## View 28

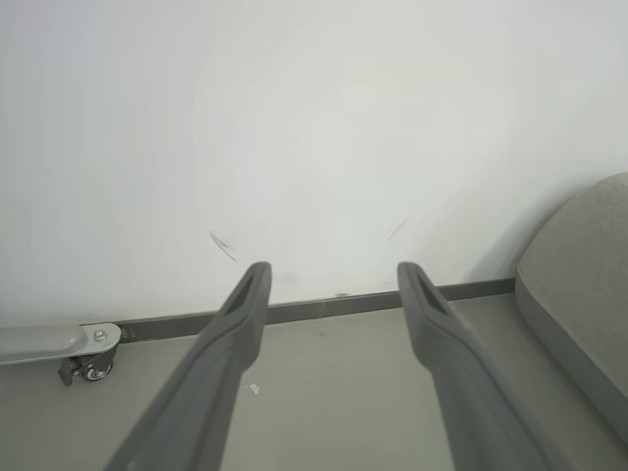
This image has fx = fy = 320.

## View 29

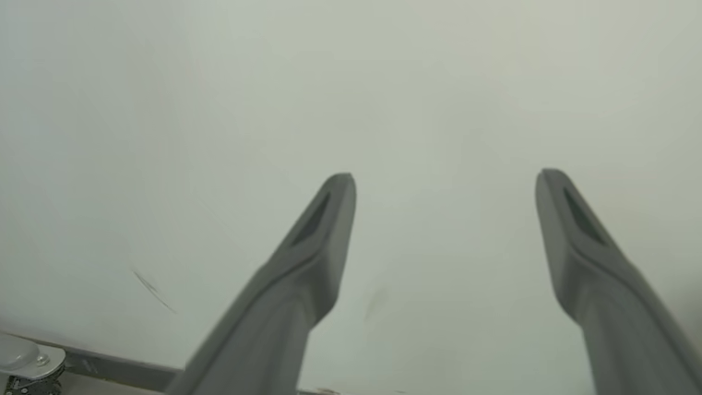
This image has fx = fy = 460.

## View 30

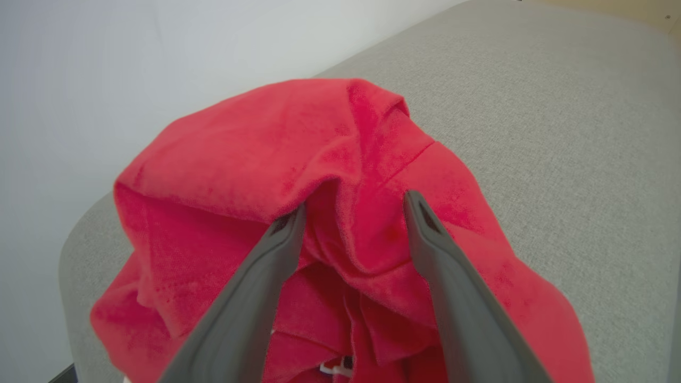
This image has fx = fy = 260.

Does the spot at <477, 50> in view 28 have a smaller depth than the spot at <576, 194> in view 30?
no

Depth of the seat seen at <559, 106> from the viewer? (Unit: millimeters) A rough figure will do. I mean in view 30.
269

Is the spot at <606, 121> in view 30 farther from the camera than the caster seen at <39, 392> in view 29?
no

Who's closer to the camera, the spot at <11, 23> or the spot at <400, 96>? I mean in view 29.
spot at <400, 96>

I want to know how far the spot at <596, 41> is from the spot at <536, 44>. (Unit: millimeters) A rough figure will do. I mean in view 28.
92

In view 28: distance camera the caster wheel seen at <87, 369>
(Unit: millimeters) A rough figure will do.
446

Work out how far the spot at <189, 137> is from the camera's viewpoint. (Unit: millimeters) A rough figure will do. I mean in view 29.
416

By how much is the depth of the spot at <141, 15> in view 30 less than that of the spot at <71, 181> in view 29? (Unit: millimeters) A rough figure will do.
207

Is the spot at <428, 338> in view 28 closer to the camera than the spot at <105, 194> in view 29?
yes

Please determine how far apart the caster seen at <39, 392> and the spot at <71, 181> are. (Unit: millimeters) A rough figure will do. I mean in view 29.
310

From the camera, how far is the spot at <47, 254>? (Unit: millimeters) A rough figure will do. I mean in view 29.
581

